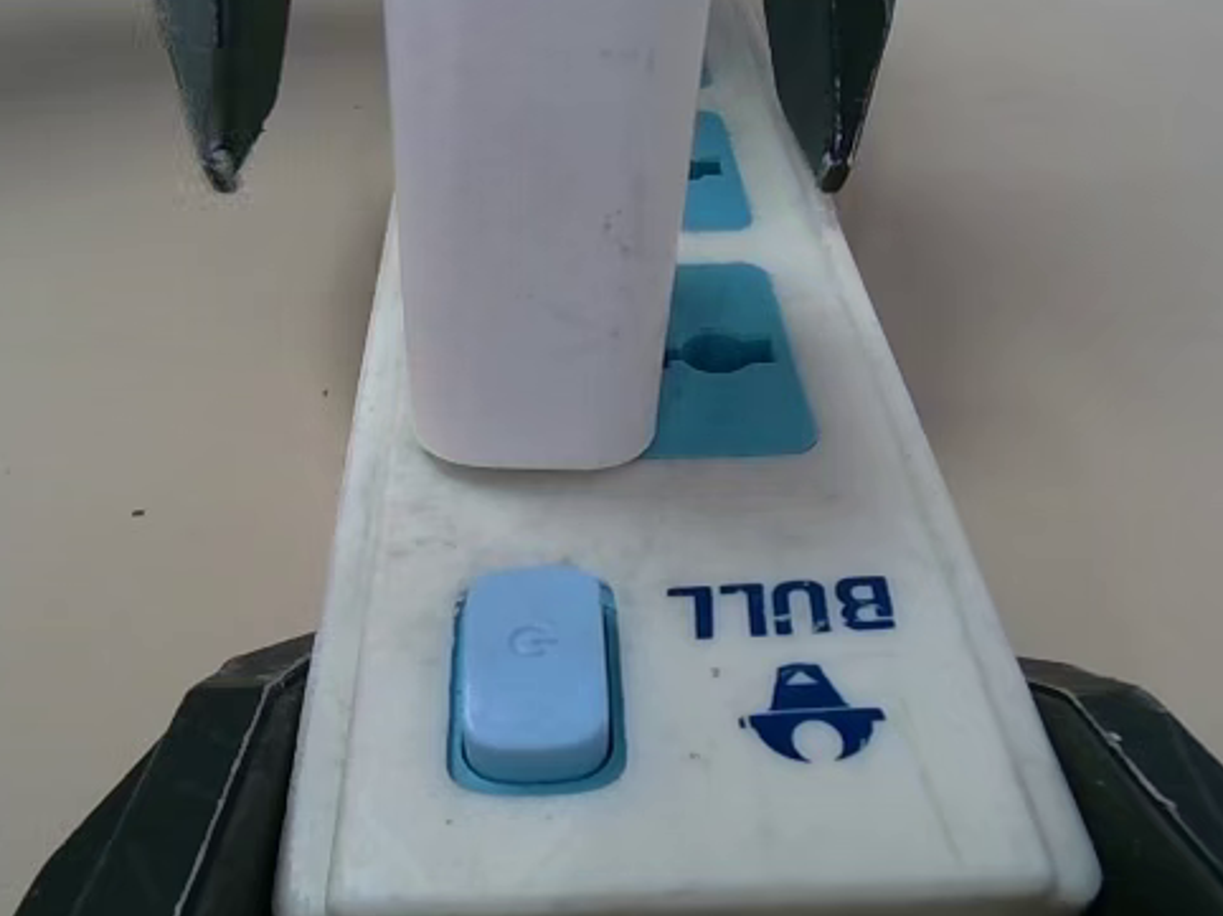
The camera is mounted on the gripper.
How wide is the blue switch near [531, 678] where the fingers would close on it? Tell me briefly.
Edge to edge, the blue switch near [531, 678] spans 12 mm.
What's the camera depth reading for the blue switch near [531, 678]? Tell me briefly.
The z-distance from the camera to the blue switch near [531, 678] is 72 mm.
